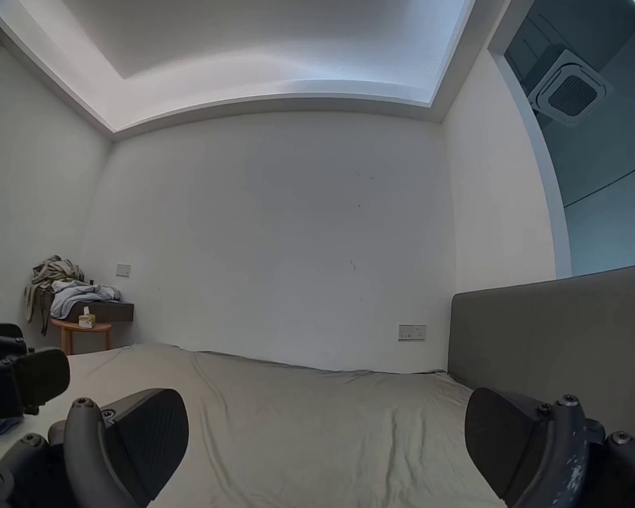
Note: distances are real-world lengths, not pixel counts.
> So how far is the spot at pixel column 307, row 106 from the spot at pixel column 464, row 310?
About 5.9 feet
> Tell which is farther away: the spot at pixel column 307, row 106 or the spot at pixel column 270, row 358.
The spot at pixel column 307, row 106
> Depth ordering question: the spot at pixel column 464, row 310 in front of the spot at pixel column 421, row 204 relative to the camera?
Yep
